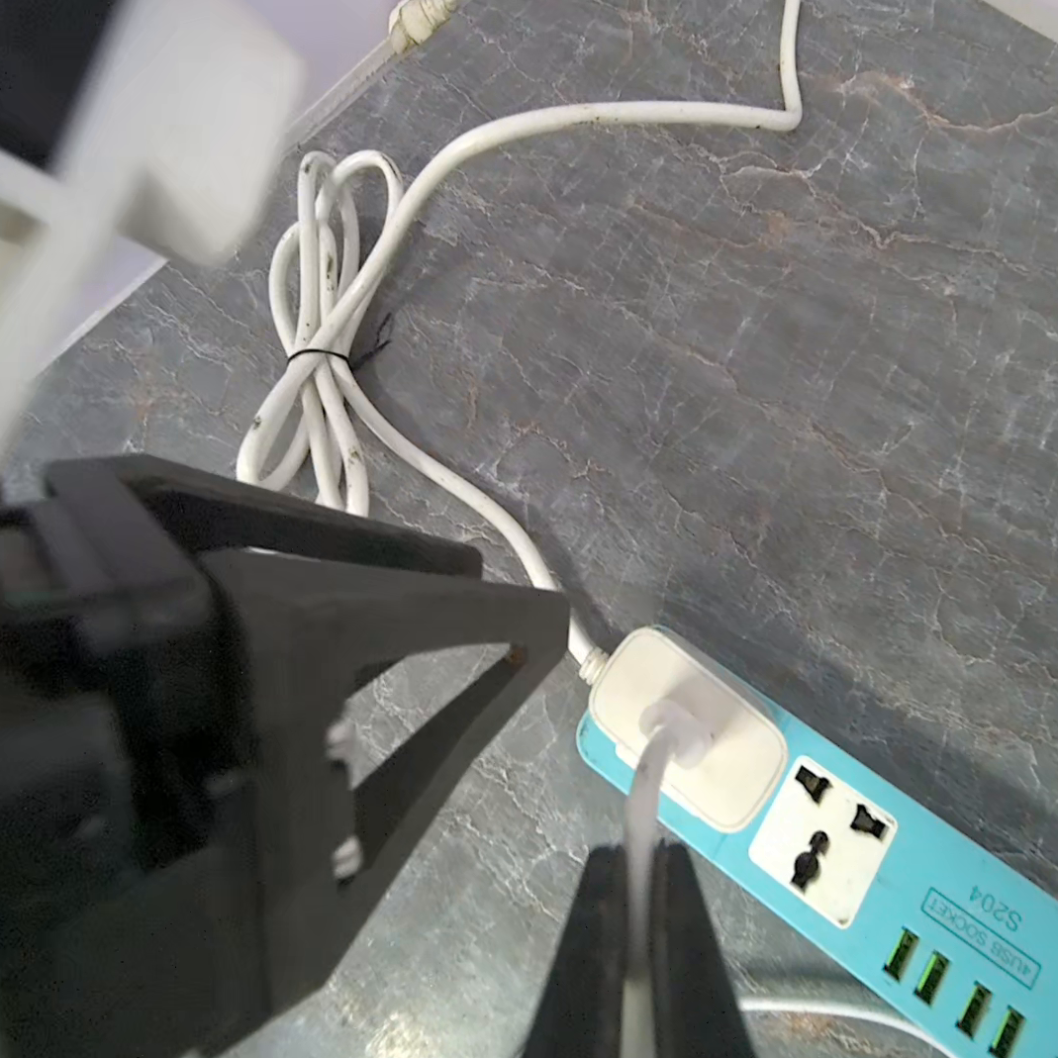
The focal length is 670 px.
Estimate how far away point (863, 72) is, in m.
0.306
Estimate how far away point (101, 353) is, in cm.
31.4
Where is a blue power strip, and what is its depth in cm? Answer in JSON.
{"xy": [961, 942], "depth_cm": 16.9}
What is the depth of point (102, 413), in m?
0.304
